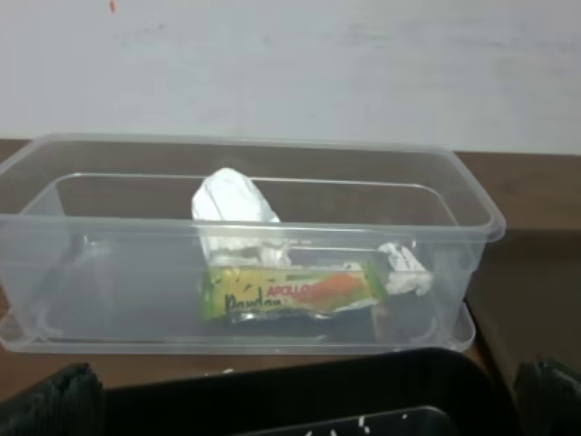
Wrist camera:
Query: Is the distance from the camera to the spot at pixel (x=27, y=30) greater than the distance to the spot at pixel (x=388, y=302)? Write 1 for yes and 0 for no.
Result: 1
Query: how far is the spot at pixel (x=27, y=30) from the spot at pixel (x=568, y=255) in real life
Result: 628 mm
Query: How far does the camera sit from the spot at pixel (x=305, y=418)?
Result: 264 mm
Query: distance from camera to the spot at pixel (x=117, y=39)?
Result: 547 mm
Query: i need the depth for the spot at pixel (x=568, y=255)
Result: 414 mm
